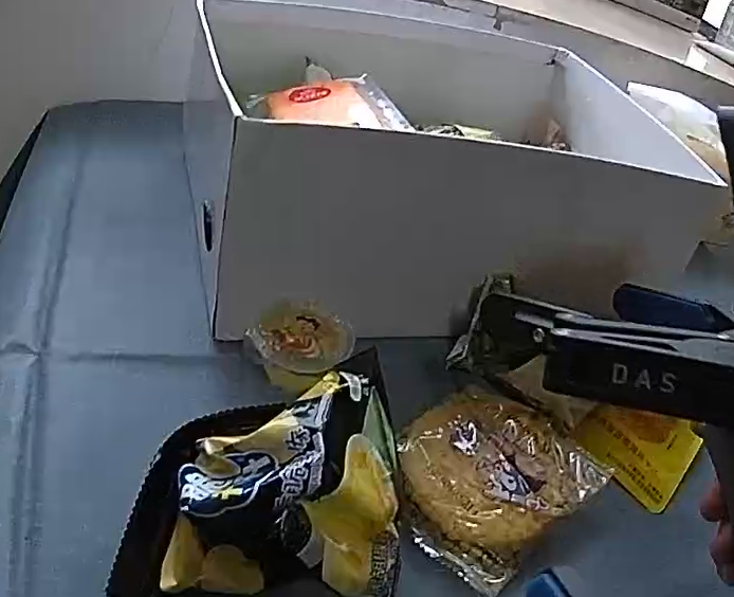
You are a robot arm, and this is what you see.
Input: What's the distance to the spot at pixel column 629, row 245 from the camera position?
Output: 0.349 m
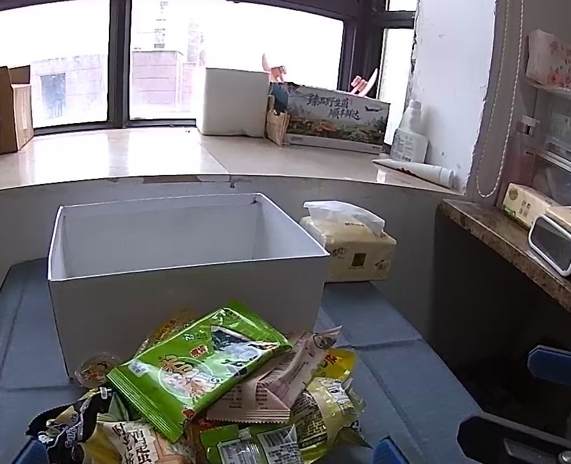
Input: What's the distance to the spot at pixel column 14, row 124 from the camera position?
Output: 0.720 m
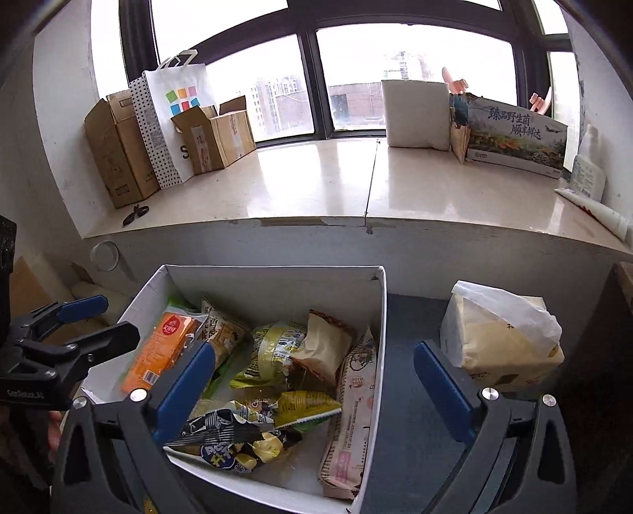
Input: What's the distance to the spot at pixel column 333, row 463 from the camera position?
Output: 0.150 m
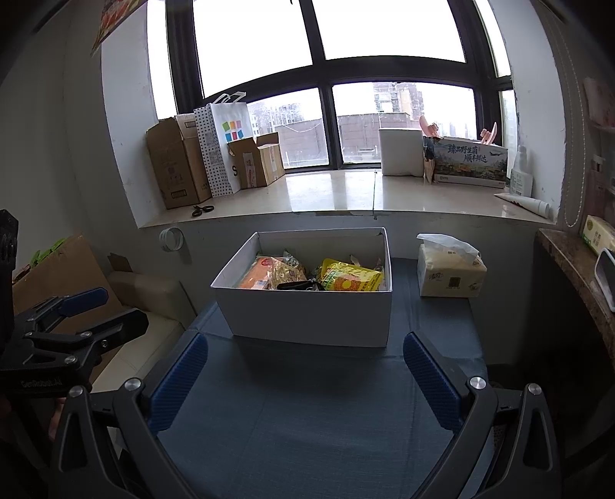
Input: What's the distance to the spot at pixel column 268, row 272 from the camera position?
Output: 0.450 m
